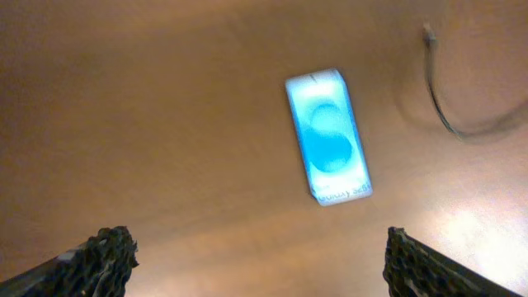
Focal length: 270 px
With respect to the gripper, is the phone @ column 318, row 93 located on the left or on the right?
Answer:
To bring the tool in line with the phone @ column 318, row 93, nudge it right.
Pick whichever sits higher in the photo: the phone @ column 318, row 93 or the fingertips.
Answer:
The phone @ column 318, row 93 is higher in the photo.
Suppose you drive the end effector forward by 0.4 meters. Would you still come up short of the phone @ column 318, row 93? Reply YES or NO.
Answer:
NO
